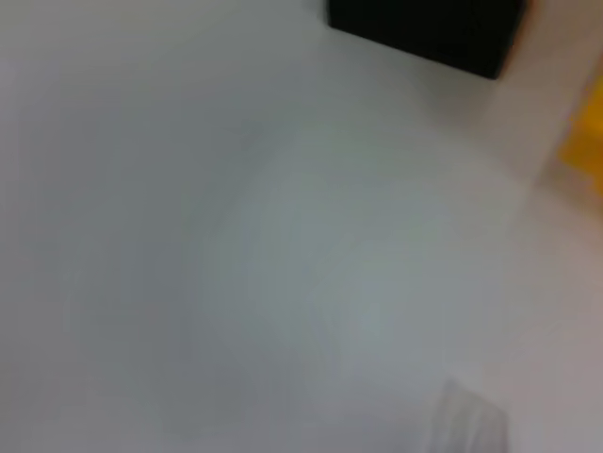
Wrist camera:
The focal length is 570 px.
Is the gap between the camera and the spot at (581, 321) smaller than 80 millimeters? no
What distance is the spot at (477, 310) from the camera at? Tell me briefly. Along the camera's viewing axis, the spot at (477, 310) is 192 millimeters out.
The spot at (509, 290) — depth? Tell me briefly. The z-distance from the camera to the spot at (509, 290) is 193 millimeters.
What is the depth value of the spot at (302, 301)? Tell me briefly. The camera sees the spot at (302, 301) at a depth of 198 millimeters.
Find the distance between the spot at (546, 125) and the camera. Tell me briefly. In camera coordinates, the spot at (546, 125) has a depth of 208 millimeters.
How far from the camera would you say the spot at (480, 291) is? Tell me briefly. The spot at (480, 291) appears at a camera distance of 194 millimeters.
